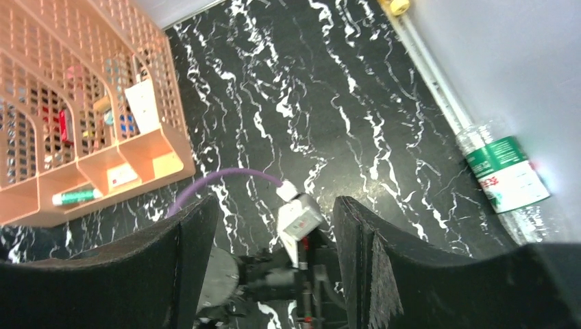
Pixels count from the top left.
axial distance tip to the bottle at (531, 217) - 4.2 in
the bottle at (531, 217) L/R - Right
